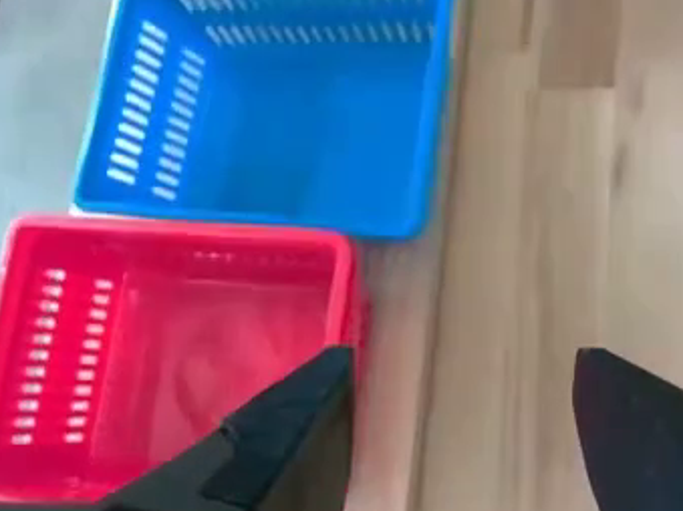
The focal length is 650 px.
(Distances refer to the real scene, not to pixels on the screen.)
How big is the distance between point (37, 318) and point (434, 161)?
0.188m

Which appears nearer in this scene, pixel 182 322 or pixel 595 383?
pixel 595 383

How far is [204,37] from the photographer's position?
33.4 centimetres

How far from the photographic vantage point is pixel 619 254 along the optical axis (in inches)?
11.47

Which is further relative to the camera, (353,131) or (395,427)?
(353,131)

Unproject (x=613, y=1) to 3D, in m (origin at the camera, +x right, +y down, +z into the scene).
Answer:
(0.138, -0.130, 0.318)

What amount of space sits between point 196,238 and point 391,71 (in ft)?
0.430

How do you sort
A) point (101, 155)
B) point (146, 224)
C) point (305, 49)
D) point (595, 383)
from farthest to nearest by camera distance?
point (305, 49), point (101, 155), point (146, 224), point (595, 383)

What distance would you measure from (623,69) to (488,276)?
123 mm

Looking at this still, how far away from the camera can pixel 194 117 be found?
34.3cm

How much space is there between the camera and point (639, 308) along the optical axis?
28.3 cm

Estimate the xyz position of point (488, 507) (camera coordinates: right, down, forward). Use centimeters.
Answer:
(6.8, 11.6, 29.2)

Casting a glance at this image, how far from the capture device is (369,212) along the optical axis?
1.026 feet

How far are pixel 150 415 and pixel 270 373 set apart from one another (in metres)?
0.066

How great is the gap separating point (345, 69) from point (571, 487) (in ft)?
0.743

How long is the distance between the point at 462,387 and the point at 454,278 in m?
0.053

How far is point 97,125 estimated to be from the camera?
297mm

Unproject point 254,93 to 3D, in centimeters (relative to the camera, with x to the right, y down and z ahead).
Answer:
(-4.3, -8.3, 34.3)

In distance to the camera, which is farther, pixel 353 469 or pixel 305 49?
pixel 305 49

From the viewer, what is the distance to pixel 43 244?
0.300 meters

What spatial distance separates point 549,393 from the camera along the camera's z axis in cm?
29.1

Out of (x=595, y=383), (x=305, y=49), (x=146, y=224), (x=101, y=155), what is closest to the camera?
(x=595, y=383)

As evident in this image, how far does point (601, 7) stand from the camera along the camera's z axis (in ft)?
1.049
